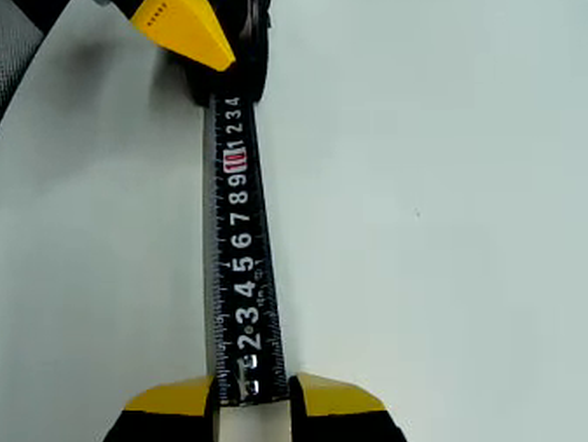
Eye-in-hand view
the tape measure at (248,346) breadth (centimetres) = 2.2
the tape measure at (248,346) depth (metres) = 0.117
